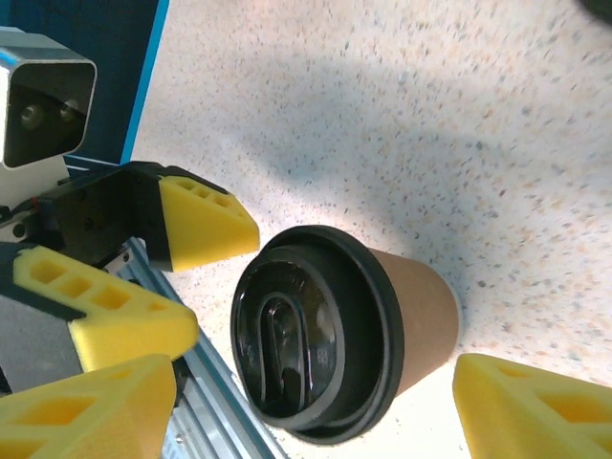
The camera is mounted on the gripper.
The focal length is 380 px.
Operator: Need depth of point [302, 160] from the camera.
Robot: roughly 30.3 cm
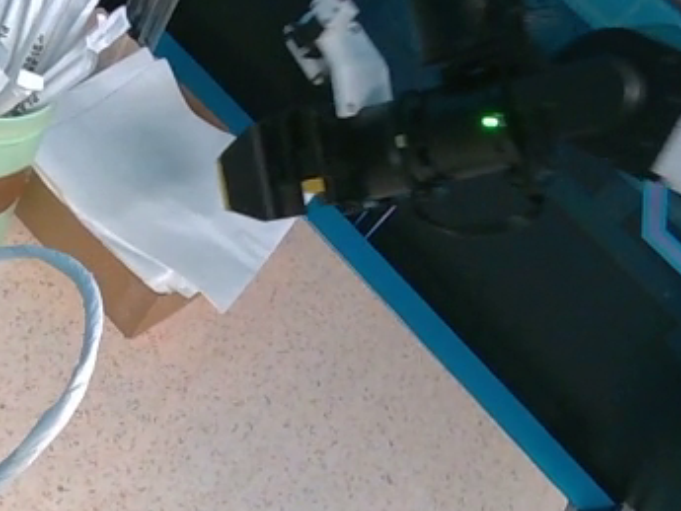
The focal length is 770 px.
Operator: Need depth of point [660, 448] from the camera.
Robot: roughly 75.7 cm
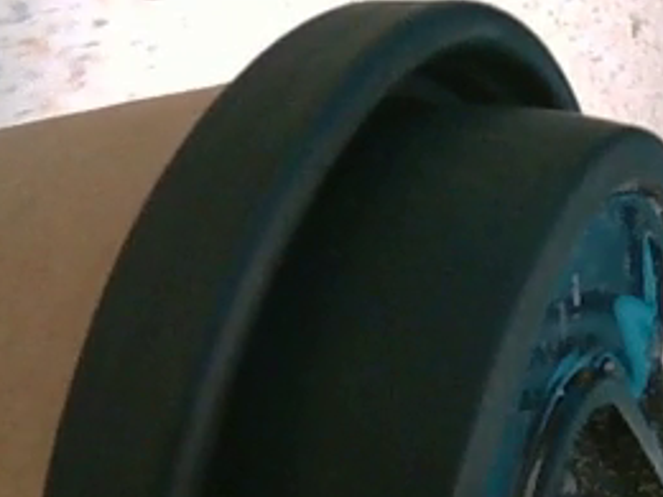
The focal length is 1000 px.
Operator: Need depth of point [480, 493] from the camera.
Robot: roughly 6.2 cm
